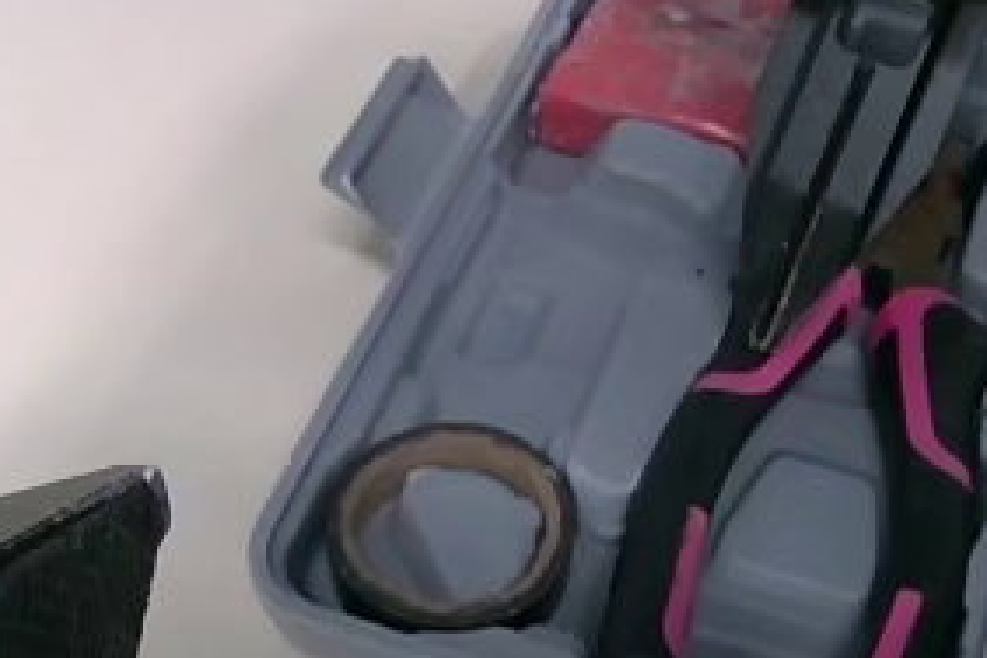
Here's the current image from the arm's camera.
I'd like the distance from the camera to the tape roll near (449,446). Somewhere near 0.245 meters.
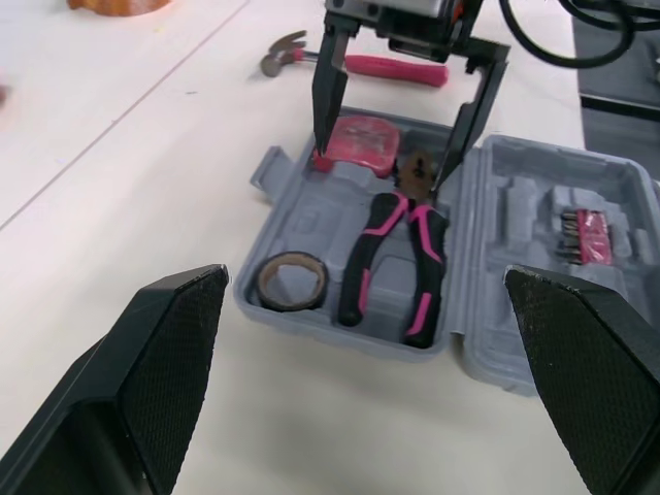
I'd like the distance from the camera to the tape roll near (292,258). Somewhere near 0.249 meters.
